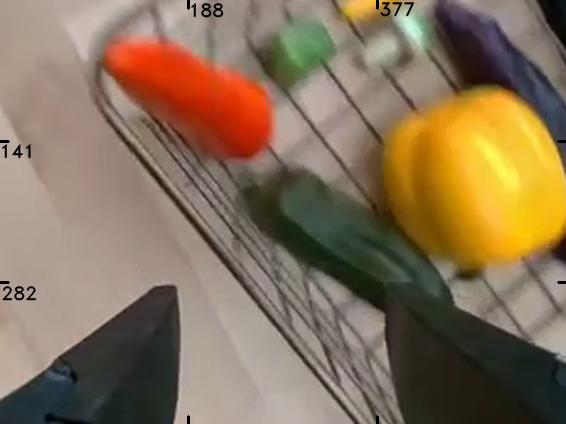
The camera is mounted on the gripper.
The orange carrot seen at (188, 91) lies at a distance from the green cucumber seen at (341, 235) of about thirteen centimetres.
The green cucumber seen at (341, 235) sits thirty centimetres from the camera.
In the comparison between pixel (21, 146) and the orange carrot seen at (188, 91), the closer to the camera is the orange carrot seen at (188, 91).
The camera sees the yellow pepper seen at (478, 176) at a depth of twenty-seven centimetres.
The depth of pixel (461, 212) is twenty-eight centimetres.
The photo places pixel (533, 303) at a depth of thirty-six centimetres.
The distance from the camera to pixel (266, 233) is thirty-one centimetres.
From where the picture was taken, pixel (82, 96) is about thirty centimetres away.
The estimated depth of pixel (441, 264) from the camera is thirty-three centimetres.
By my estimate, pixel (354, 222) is thirty-one centimetres from the camera.
